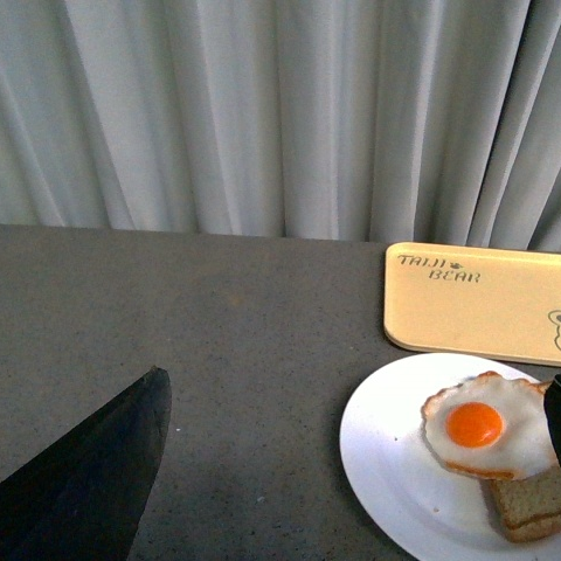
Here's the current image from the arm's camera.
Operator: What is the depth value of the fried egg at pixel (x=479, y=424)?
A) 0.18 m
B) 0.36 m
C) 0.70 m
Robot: B) 0.36 m
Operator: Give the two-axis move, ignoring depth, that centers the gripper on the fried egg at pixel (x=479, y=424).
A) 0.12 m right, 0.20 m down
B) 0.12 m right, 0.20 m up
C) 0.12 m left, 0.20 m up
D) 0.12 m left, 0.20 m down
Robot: A) 0.12 m right, 0.20 m down
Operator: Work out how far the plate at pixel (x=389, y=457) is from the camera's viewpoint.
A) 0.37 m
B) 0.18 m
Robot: A) 0.37 m
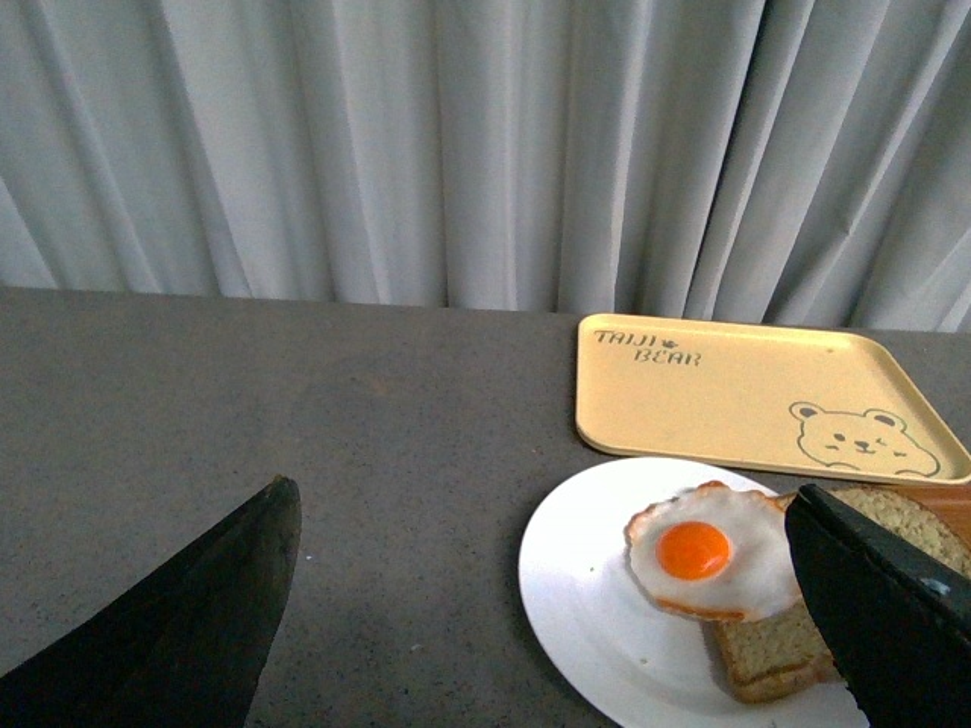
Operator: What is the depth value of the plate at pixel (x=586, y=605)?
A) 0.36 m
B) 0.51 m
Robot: A) 0.36 m
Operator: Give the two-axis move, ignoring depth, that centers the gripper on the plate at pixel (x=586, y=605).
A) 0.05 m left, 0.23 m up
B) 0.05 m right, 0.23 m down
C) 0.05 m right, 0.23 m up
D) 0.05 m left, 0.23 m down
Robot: B) 0.05 m right, 0.23 m down
